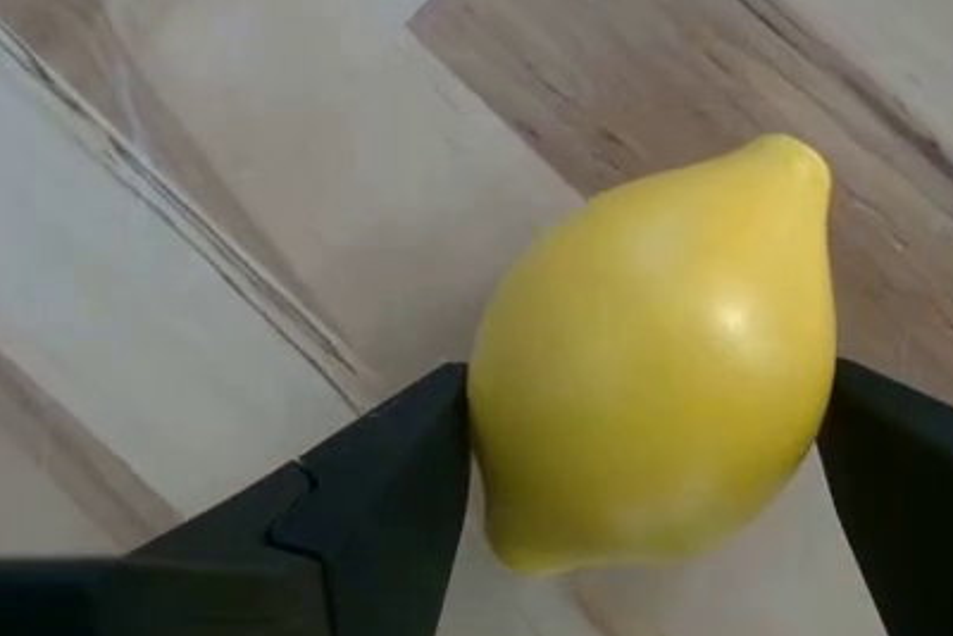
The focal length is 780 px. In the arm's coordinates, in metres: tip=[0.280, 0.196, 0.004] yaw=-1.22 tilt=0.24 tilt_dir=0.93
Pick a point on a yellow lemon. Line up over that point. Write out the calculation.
Yellow lemon: at (656, 356)
Spot straight below the gripper: (659, 387)
Gap right in the image ≈ 0.001 m
Gap up in the image ≈ 0.010 m
Image right, in the arm's axes = (cos(yaw), sin(yaw)) = (cos(-1.22), sin(-1.22)) = (0.344, -0.939)
Image up, in the arm's axes = (-sin(yaw), cos(yaw)) = (0.939, 0.344)
Move = gap right × image right + gap up × image up = 0.001 × (0.344, -0.939) + 0.010 × (0.939, 0.344) = (0.010, 0.003) m
New position = tip + move = (0.280, 0.196) + (0.010, 0.003) = (0.290, 0.199) m
Length of the move = √(0.010² + 0.003²) = 0.010 m
Lined up before the move (within 0.02 m)? 0.010 < 0.02, so yes
